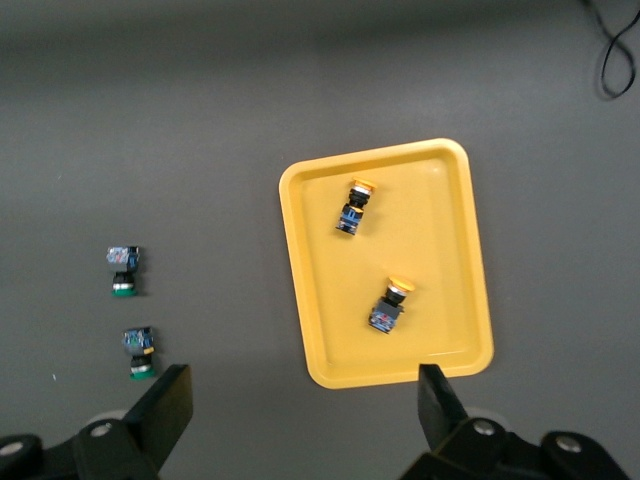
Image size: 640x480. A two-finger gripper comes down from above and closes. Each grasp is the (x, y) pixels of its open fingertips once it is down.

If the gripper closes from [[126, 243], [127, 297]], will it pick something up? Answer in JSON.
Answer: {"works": true}

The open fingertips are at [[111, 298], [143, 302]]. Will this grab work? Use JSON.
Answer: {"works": false, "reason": "slips"}

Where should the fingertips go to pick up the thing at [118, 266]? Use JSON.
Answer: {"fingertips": [[123, 243], [130, 298]]}

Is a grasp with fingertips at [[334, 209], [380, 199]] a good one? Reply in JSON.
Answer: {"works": true}

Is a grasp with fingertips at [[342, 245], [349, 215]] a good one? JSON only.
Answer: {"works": false, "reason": "finger_hits_object"}

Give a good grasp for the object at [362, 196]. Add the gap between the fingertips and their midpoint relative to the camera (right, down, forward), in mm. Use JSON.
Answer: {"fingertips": [[339, 200], [371, 211]], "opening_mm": 49, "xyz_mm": [48, -52, 563]}

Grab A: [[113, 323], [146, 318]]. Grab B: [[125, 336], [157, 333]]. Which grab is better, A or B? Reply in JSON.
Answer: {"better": "B", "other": "misses"}

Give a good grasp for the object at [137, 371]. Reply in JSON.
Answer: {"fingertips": [[126, 359], [159, 327]]}

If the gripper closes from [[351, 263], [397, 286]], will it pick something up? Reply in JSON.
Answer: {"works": false, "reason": "finger_hits_object"}

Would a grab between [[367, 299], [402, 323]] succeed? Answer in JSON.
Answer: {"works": true}

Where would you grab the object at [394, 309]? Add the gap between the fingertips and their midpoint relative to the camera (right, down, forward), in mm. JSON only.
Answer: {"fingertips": [[372, 293], [407, 312]], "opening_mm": 57, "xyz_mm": [99, 90, 568]}

